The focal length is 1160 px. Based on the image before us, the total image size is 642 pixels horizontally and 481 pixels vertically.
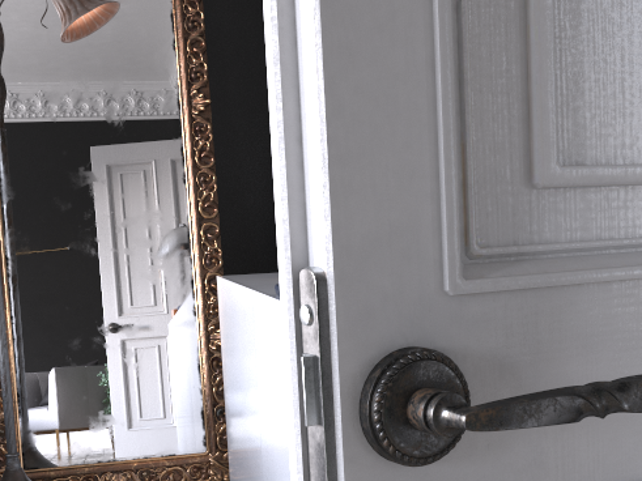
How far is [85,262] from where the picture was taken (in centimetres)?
484

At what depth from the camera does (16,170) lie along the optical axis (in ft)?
15.8

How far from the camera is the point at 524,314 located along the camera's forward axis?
80 centimetres

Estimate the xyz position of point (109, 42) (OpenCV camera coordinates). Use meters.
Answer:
(-0.85, -0.80, 4.92)

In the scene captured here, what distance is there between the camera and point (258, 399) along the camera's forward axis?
3643 mm

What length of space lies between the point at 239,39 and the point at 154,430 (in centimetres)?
169

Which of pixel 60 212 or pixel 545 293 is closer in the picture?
pixel 545 293

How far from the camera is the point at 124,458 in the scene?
15.8ft

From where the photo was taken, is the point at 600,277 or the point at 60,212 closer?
the point at 600,277

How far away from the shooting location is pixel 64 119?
487cm

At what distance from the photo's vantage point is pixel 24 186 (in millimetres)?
4813

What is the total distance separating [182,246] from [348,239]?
4.22 meters

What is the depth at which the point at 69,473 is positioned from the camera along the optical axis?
4.73 m

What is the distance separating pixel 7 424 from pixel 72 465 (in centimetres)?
57

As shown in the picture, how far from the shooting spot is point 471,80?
805 millimetres

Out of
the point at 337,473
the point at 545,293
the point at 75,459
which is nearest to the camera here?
the point at 337,473

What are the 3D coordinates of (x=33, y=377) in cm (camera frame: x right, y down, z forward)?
(-116, 56, 476)

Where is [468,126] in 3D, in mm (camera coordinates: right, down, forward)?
(101, -78, 800)

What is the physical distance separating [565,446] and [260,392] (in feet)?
9.18

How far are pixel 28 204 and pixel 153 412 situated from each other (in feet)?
3.20

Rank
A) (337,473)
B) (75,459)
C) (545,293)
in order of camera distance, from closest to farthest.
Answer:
(337,473) < (545,293) < (75,459)

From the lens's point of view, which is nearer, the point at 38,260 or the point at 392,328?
the point at 392,328

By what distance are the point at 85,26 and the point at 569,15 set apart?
427cm
